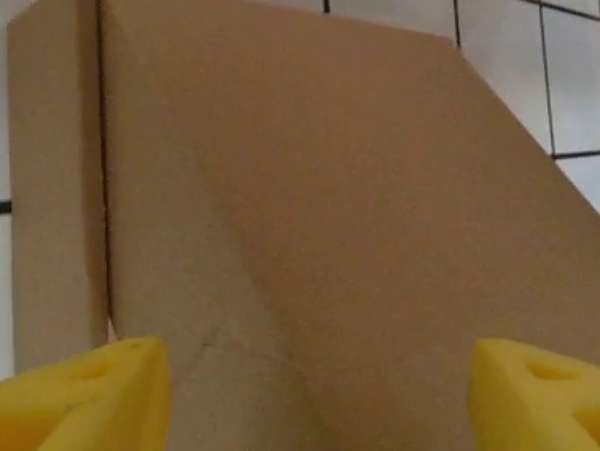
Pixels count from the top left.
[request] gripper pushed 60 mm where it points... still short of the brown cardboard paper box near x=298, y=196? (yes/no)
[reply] No.
